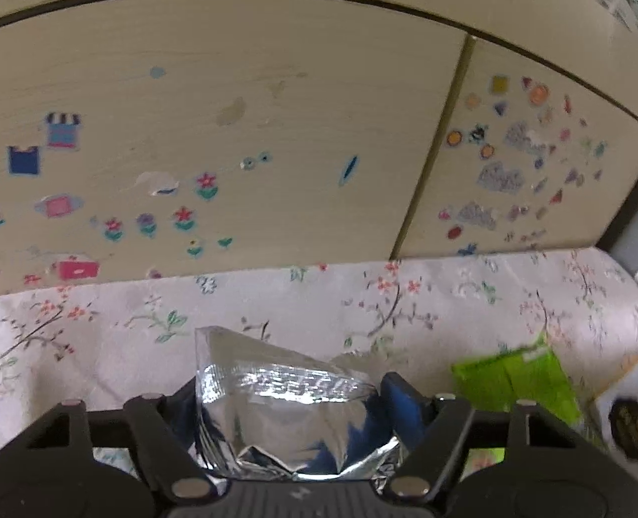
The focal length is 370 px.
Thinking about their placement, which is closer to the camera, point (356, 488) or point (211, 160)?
point (356, 488)

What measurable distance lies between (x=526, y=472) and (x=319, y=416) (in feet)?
0.25

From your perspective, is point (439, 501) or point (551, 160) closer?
point (439, 501)

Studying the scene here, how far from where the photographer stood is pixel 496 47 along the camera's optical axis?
0.14m

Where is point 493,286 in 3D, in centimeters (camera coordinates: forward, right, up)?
(23.3, 11.9, -1.7)

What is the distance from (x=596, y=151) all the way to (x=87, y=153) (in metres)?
0.32

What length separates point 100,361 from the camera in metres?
0.15

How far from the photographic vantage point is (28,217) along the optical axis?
5.47 inches

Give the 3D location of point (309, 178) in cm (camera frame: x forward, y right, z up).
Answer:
(17.6, -0.4, 3.9)

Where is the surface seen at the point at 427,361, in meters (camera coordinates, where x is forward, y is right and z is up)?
(0.180, 0.056, -0.052)

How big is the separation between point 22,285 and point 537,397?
28.4cm

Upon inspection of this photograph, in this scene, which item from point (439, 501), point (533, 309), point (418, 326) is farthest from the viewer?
point (533, 309)

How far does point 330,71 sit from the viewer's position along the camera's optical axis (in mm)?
140

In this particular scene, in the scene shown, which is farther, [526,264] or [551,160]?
[526,264]

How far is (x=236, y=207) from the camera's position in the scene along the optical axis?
175 millimetres

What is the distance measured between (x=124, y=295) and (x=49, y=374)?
0.06 m

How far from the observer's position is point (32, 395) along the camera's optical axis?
0.12 meters

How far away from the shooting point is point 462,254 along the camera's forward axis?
0.25 meters

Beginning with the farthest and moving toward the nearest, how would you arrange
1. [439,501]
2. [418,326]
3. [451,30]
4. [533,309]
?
[533,309] > [418,326] > [451,30] > [439,501]

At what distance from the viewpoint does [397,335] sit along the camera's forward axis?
0.19m

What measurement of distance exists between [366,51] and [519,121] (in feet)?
0.34

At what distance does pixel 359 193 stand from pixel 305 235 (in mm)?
37

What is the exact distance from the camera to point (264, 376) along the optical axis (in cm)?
12.2
